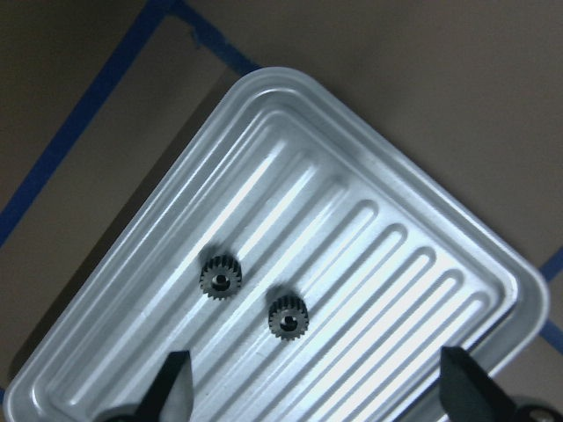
Are the camera and point [508, 331] separated by more than 350 mm?
[a] No [b] Yes
-> [a] No
From the camera's point of view, is point [464, 158] or point [3, 390] farther away?
[a] point [3, 390] [b] point [464, 158]
-> [a] point [3, 390]
Looking at this photo, what's the depth of point [442, 208]?
[a] 103 mm [b] 201 mm
-> [b] 201 mm
distance from camera to point [350, 20]?
[a] 186 mm [b] 118 mm
-> [a] 186 mm
Distance of point [506, 334] from the lens?
[a] 215 mm [b] 338 mm
-> [a] 215 mm
How far do you reckon point [464, 158] is from point [331, 84]?
[a] 75 mm [b] 43 mm [c] 234 mm [d] 133 mm
-> [a] 75 mm
Estimate the distance that separates point [442, 208] and point [350, 20].
[a] 100 mm [b] 66 mm
-> [a] 100 mm
Distance of point [331, 84] from the lens?
[a] 54 mm [b] 29 mm [c] 102 mm [d] 193 mm
-> [d] 193 mm
